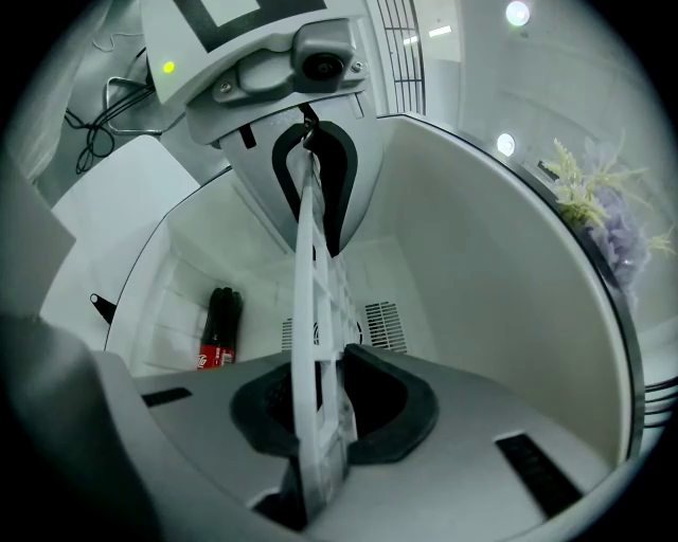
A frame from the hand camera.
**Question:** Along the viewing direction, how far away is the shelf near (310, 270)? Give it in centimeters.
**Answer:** 8.1 centimeters from the camera.

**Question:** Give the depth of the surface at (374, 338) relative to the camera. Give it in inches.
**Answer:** The camera is 8.7 inches from the surface at (374, 338).

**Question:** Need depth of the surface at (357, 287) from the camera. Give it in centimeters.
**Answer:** 26.8 centimeters, roughly.

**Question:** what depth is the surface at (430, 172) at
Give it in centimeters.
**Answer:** Close to 12.4 centimeters.

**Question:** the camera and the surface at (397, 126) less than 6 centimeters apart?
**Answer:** No.

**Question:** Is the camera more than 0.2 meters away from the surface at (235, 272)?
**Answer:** Yes.

